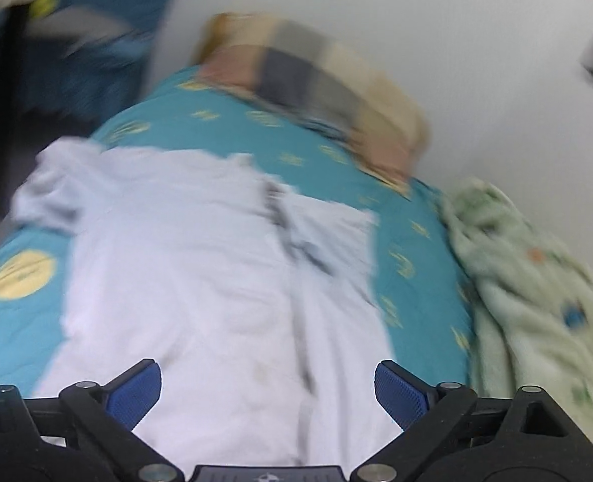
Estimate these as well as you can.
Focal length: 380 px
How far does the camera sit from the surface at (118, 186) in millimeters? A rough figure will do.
405 millimeters

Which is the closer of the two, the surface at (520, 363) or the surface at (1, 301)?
The surface at (1, 301)

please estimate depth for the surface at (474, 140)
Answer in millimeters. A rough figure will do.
1361 millimeters

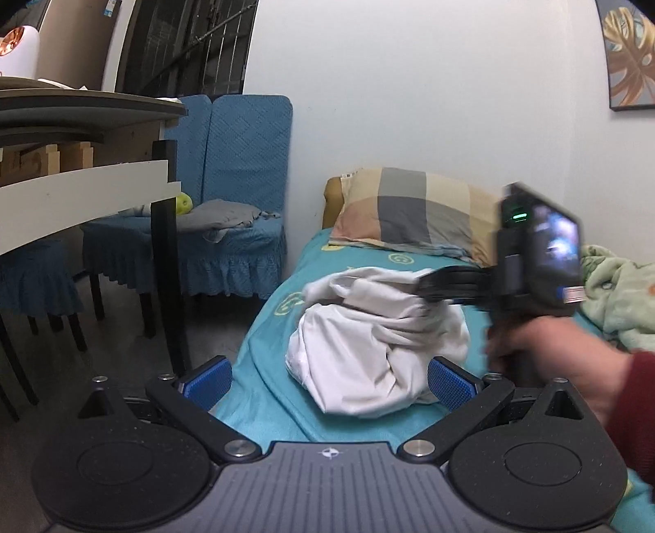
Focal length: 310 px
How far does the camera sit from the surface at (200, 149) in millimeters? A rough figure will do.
1076 millimeters

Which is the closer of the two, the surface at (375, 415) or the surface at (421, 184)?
The surface at (375, 415)

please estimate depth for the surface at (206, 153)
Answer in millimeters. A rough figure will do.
1097 millimeters

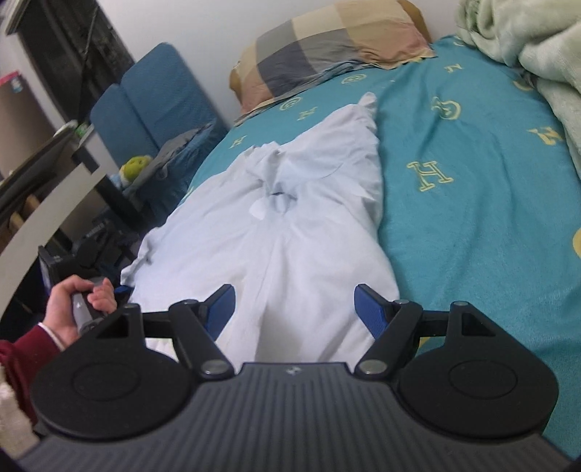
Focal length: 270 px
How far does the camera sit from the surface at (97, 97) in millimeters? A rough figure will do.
1214 millimeters

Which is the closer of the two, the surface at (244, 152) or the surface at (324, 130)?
The surface at (324, 130)

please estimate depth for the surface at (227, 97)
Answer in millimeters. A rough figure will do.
1146 millimeters

